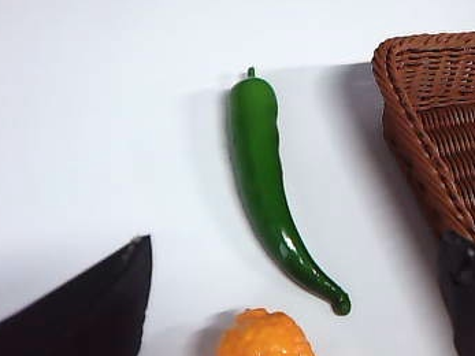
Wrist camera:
> How far must you still advance to be level with the whole cucumber near <270, 191>? A rough figure will do. Answer in a sentence.
The approach depth from the fingertips to the whole cucumber near <270, 191> is about 227 mm.
> Does the ray from the fingers go within 40 mm of the whole cucumber near <270, 191>? Yes or no?
No
